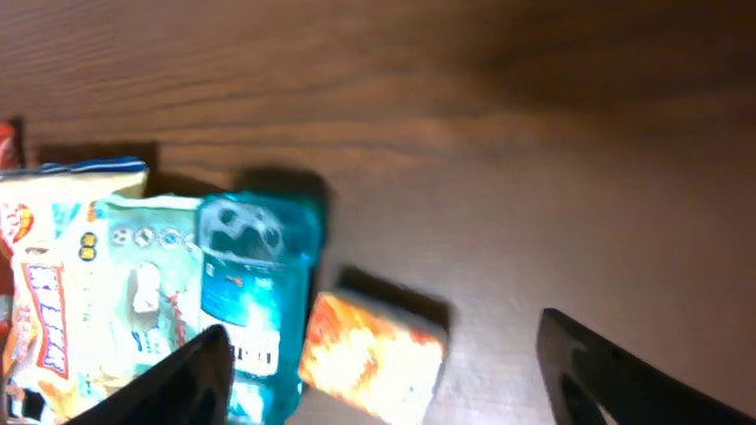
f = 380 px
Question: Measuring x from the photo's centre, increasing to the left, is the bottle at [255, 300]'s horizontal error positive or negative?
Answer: positive

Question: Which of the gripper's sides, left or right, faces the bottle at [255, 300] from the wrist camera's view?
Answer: left

